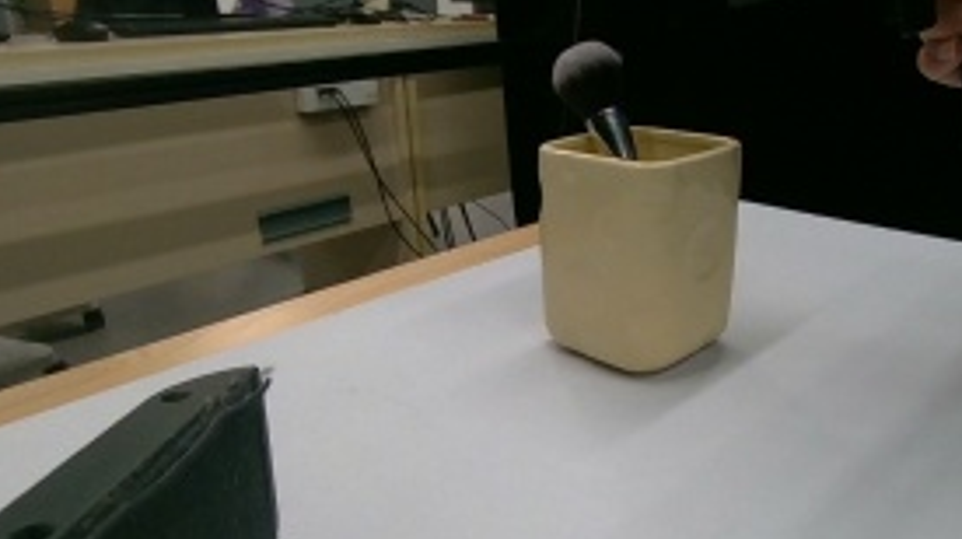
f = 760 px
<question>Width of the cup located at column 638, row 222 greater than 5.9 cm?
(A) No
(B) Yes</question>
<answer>(B)</answer>
